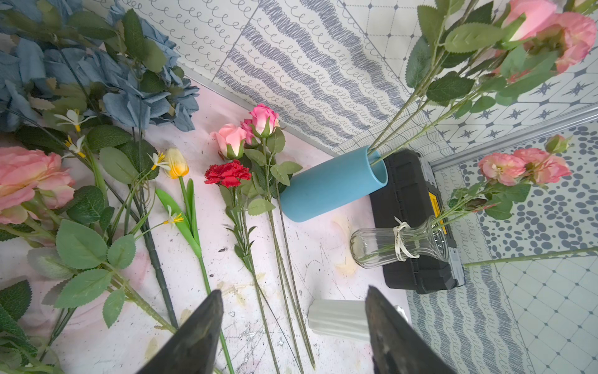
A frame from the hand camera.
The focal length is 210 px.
Prompt: With the gripper opened to 200 mm, will the matte blue cylindrical vase at column 339, row 181 fit between the fingers?
Response: Yes

Prompt: Please, the length of the matte blue cylindrical vase at column 339, row 181 (mm)? Digits only.
Response: 218

Prompt: Which is nearer in depth, the pink flower at column 501, row 166 or the red carnation?
Response: red carnation

Prompt: What's the range from the camera to the matte blue cylindrical vase at column 339, row 181 (mm)? Digits only.
Response: 361

